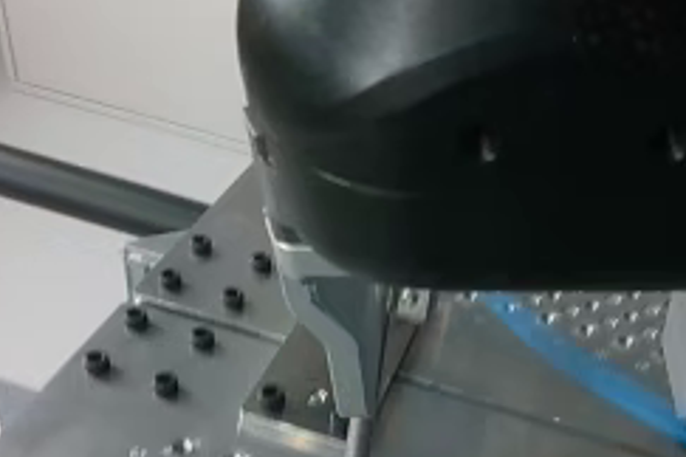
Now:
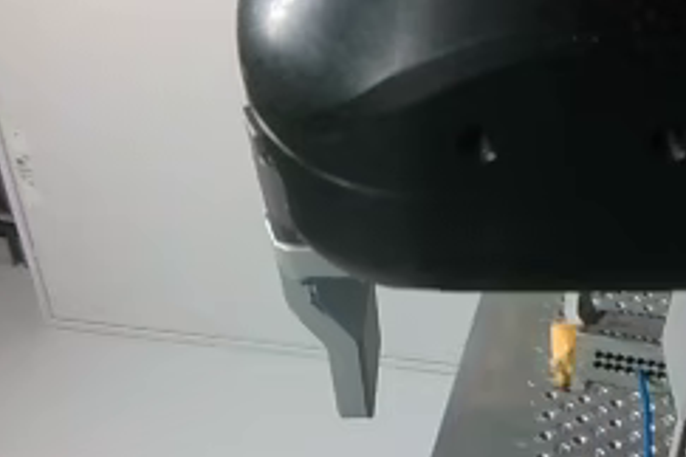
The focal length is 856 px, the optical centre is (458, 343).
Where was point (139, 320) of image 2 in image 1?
[100, 95]
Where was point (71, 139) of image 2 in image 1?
out of view
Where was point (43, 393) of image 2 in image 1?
out of view
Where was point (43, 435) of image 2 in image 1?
out of view
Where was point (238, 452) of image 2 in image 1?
hidden
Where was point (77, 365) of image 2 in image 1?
[33, 128]
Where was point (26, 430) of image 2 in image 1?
out of view
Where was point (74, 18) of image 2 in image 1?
out of view
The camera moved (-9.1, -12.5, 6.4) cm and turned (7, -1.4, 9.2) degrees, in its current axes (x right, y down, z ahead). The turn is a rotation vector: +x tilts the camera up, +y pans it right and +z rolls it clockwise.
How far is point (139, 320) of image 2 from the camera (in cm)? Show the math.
Same point in image 1: (100, 95)
Lens distortion: small
Without the rotation = (100, 95) rotated by (-7, 1.4, -9.2) degrees = (107, 263)
Disparity in y = 263 - 320 = -57 px
Pixels from centre = 263 - 343 = -80 px
Depth = (focal length × move down - pixels from centre × move ahead) / disparity = (856 × (-12.5) - (-80) × 6.4) / (-57) = (-10700 - (-512)) / (-57) = -10188 / (-57) = 178.7 cm
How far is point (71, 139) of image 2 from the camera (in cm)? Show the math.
Same point in image 1: out of view, so can't triangulate
Depth ≈ 156.2 cm
